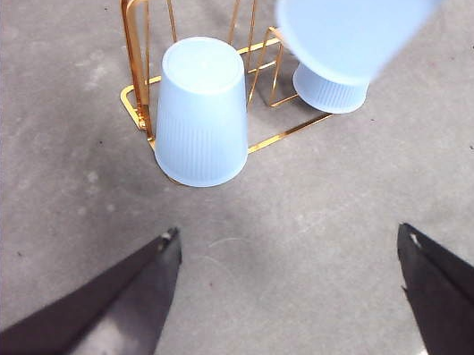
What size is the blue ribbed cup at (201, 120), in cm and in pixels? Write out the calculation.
True span ≈ 12.6 cm
Endpoints: (201, 38), (201, 186)
Span in the image = 186 - 38 = 148 px
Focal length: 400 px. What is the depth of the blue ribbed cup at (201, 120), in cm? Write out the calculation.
Depth = focal length * true span / span in the image = 400 * 12.6 / 148 = 34.1 cm
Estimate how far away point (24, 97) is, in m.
0.406
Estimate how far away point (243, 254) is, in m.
0.373
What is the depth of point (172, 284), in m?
0.115
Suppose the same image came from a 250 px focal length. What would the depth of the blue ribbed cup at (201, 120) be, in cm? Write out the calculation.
Depth = focal length * true span / span in the image = 250 * 12.6 / 148 = 21.3 cm
